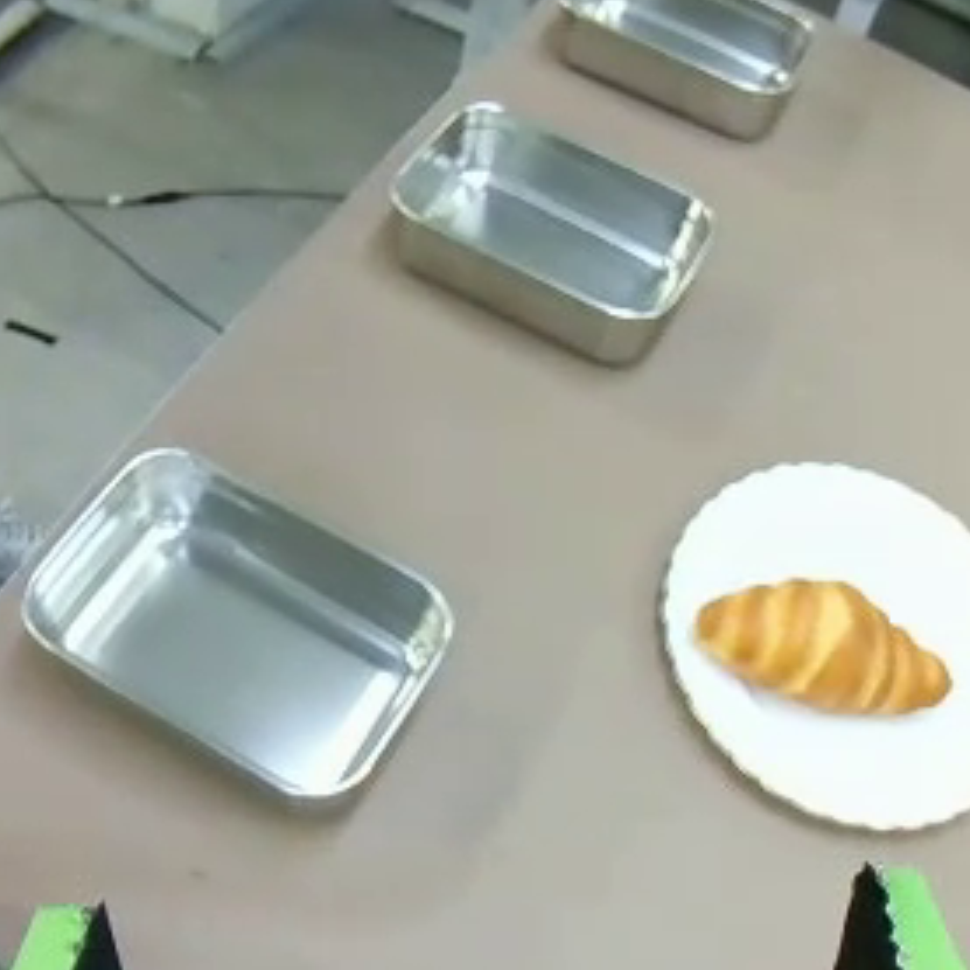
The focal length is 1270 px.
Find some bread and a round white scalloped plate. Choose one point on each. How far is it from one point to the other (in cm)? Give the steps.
Bread: at (810, 639), depth ~ 62.5 cm
Round white scalloped plate: at (800, 516), depth ~ 70.0 cm
Gap in the image plane ~ 7.0 cm
Depth gap = 70.0 - 62.5 = 7.5 cm
Total distance = sqrt(gap in the image plane**2 + depth gap**2) = sqrt(7.0**2 + 7.5**2) = 10.3 cm
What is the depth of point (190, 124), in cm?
208.5
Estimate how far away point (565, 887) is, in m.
0.591
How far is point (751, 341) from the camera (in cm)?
78.0
